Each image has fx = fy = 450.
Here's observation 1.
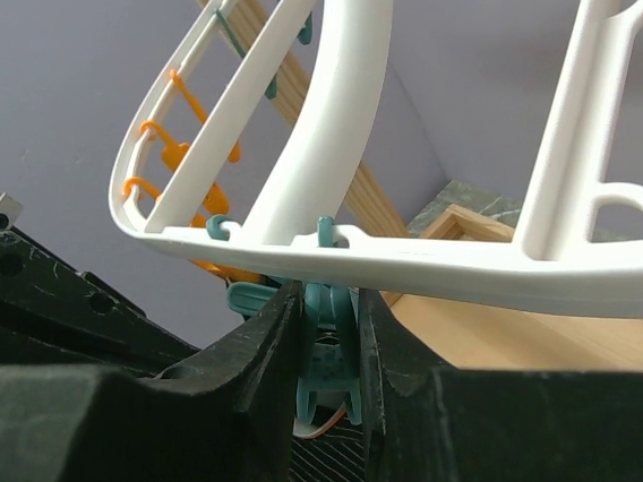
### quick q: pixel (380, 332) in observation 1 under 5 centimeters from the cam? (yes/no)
no

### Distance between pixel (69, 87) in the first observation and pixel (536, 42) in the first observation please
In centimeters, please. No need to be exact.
51

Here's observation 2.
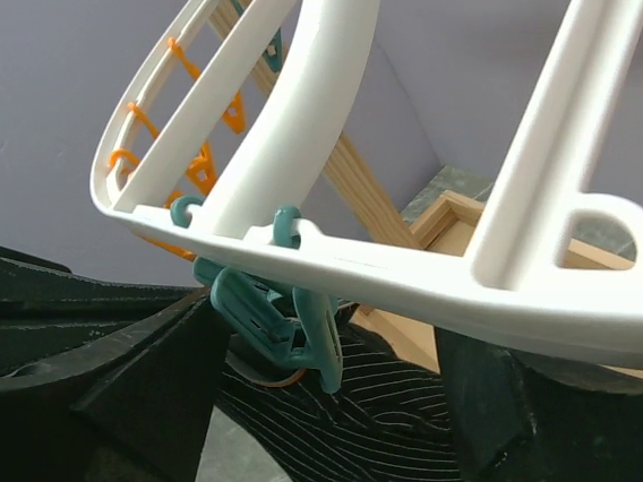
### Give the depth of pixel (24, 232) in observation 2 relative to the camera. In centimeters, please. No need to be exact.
54

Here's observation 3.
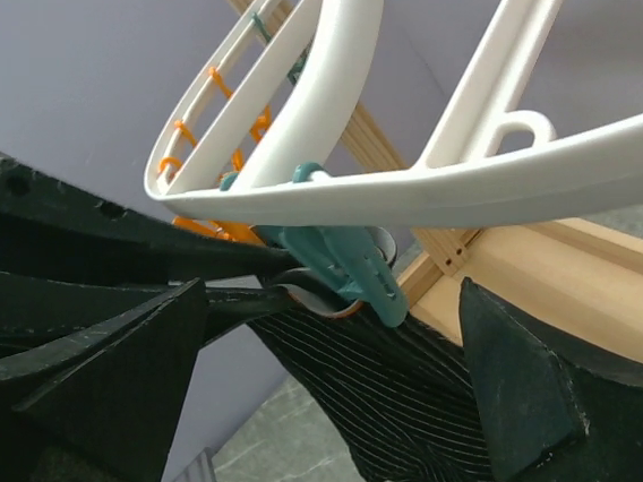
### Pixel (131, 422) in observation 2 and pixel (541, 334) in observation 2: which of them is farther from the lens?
pixel (131, 422) in observation 2

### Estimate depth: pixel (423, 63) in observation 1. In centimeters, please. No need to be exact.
63

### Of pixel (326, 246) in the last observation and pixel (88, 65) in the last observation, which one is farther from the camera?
pixel (88, 65) in the last observation

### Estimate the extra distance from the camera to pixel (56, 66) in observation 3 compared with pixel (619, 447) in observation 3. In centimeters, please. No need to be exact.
48

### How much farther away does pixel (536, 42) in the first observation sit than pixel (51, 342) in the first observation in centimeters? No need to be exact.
28

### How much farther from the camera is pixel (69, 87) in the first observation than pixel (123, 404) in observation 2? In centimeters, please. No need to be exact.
43

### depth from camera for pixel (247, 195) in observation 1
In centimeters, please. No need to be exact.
65

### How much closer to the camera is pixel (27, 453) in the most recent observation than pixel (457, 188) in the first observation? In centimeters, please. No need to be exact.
69

